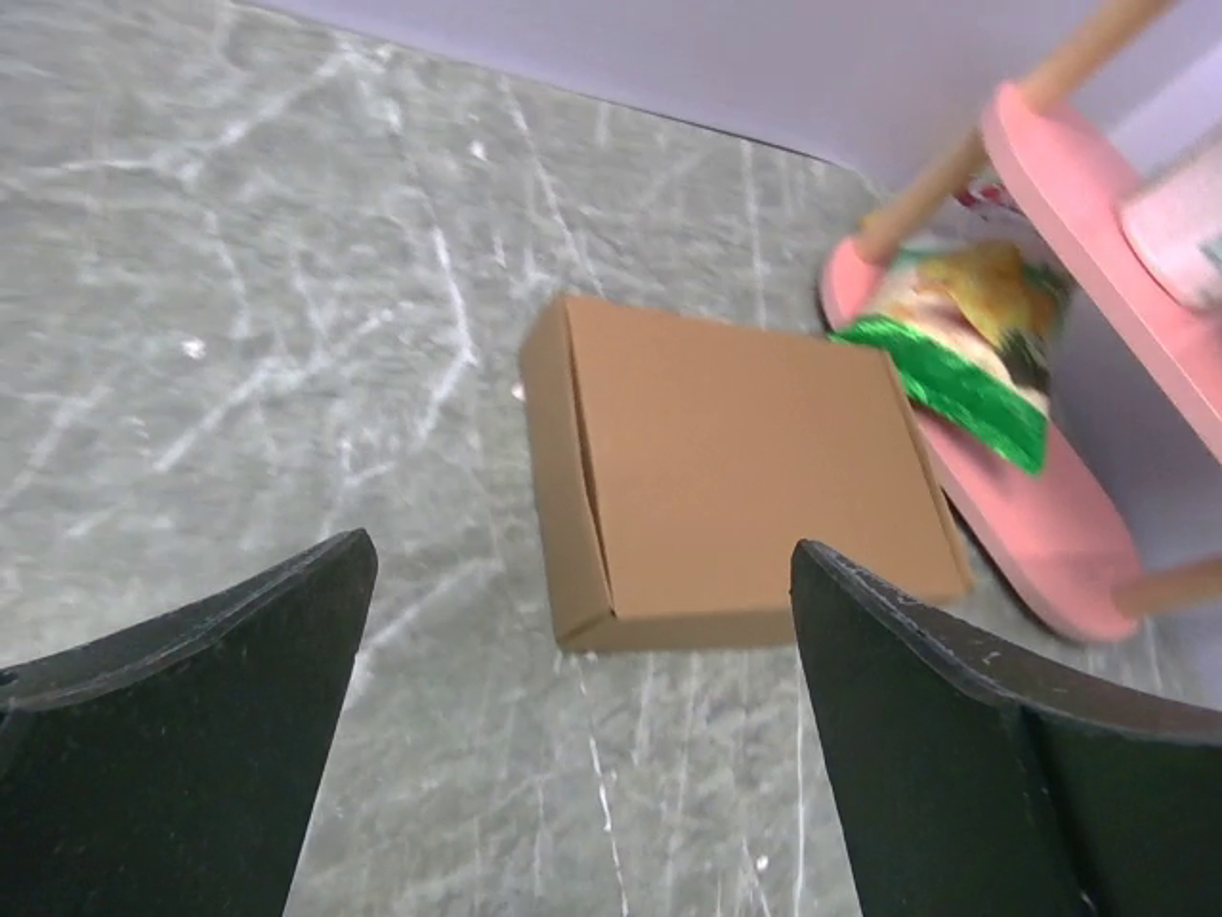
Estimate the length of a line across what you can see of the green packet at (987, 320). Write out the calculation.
Actual size ≈ 14.0 cm
Opposite edges: (931, 409), (1026, 259)
Size in the image = √((1026 - 931)² + (409 - 259)²) = 178 px
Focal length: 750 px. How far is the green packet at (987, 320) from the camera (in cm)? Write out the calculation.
Depth = focal length · actual size / size in the image = 750 · 14.0 / 178 = 59.0 cm
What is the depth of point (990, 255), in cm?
57.3
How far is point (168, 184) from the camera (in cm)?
40.7
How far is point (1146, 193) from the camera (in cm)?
48.5
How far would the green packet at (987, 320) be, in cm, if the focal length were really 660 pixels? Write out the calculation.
Depth = focal length · actual size / size in the image = 660 · 14.0 / 178 = 51.9 cm
